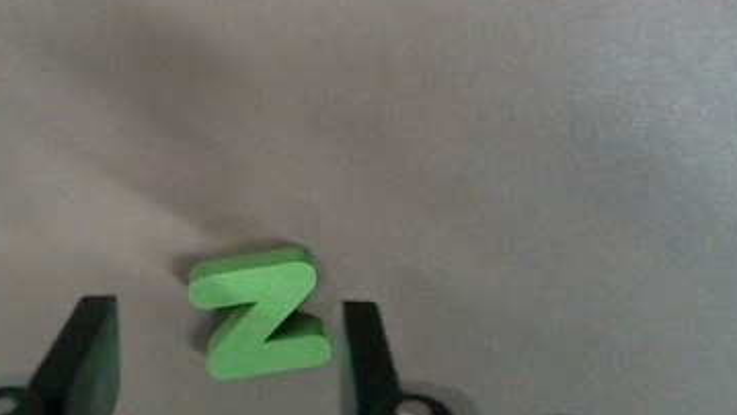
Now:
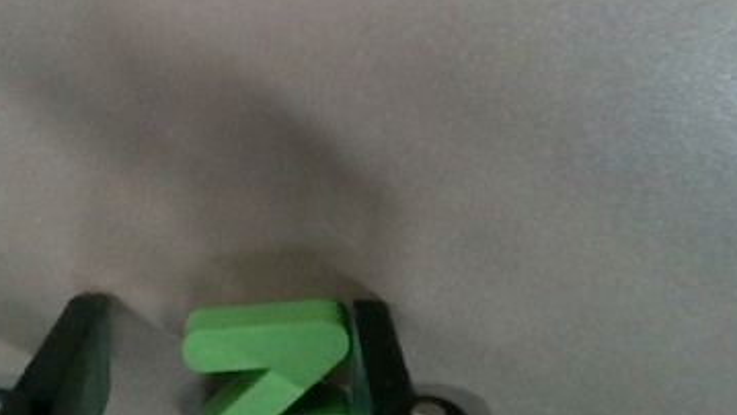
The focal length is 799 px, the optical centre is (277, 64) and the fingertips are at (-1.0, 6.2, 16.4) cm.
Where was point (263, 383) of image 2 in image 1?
[252, 313]
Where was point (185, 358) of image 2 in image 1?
[190, 299]
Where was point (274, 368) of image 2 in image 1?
[260, 301]
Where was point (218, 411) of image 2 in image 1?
[217, 340]
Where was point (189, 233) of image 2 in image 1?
[186, 191]
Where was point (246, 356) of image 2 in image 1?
[239, 294]
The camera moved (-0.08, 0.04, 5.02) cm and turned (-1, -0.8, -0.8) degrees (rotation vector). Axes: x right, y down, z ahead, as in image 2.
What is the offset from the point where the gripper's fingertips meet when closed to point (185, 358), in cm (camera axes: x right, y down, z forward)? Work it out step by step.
Same point in image 1: (190, 299)
Lens distortion: small
With the camera's turn undone = (190, 299) rotated by (1, 0.8, 0.8) degrees = (199, 282)
Parallax in y = 282 - 358 = -76 px
Pixels from centre = 282 - 64 = 218 px
Depth = (focal length * move down - pixels from centre * move ahead) / parallax = (799 * 0.04 - 218 * 5.02) / (-76) = (31.96 - 1094.36) / (-76) = -1062.4 / (-76) = 14.0 cm
Right of the camera = (x - centre x) * depth / focal length = (185 - 277) * 14.0 / 799 = -1.6 cm
Down from the camera = (y - centre y) * depth / focal length = (358 - 64) * 14.0 / 799 = 5.2 cm
Offset = (right, down, depth) - fingertips = (-1.6, 5.2, 14.0) - (-1.0, 6.2, 16.4) = (-0.6, -1.0, -2.4) cm
Would the fingertips close on that exact spot? maybe
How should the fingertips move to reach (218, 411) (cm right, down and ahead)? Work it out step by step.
Same point in image 1: (217, 340)
Lens distortion: small
With the camera's turn undone = (217, 340) rotated by (1, 0.8, 0.8) degrees = (225, 323)
Parallax in y = 323 - 411 = -88 px
Pixels from centre = 323 - 64 = 259 px
Depth = (focal length * move down - pixels from centre * move ahead) / parallax = (799 * 0.04 - 259 * 5.02) / (-88) = (31.96 - 1300.18) / (-88) = -1268.22 / (-88) = 14.4 cm
Right of the camera = (x - centre x) * depth / focal length = (218 - 277) * 14.4 / 799 = -1.1 cm
Down from the camera = (y - centre y) * depth / focal length = (411 - 64) * 14.4 / 799 = 6.3 cm
Offset = (right, down, depth) - fingertips = (-1.1, 6.3, 14.4) - (-1.0, 6.2, 16.4) = (-0.1, 0.1, -2.0) cm
Would the fingertips close on that exact spot? yes
